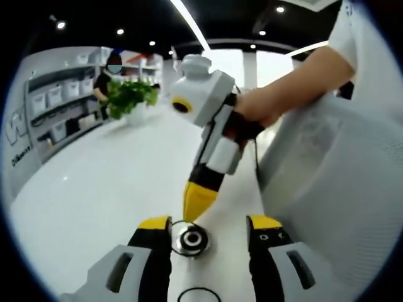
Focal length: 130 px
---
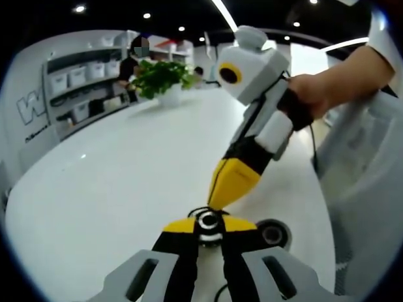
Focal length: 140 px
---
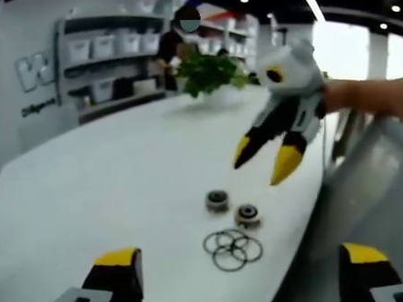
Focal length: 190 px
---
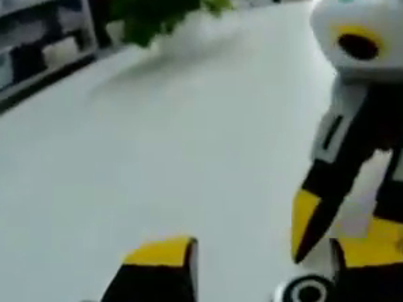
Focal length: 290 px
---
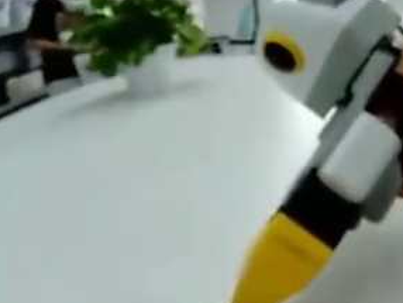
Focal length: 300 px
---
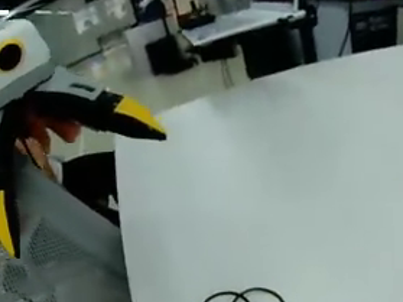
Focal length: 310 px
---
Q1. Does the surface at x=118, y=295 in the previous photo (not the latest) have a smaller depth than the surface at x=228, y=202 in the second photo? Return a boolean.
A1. False

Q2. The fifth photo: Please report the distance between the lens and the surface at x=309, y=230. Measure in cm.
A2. 10 cm.

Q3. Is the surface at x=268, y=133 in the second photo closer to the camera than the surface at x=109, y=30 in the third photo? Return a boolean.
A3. True

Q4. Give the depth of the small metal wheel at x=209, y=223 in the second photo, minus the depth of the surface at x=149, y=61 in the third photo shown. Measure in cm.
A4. -259 cm.

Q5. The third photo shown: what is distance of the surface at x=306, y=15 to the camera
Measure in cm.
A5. 367 cm.

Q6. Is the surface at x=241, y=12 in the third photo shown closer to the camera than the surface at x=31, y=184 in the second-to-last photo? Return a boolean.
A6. False

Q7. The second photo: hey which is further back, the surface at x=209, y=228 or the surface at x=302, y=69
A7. The surface at x=302, y=69.

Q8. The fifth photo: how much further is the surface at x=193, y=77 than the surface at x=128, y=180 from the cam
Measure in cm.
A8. 69 cm.

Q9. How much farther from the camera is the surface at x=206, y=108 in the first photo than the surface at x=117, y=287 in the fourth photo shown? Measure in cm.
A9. 6 cm.

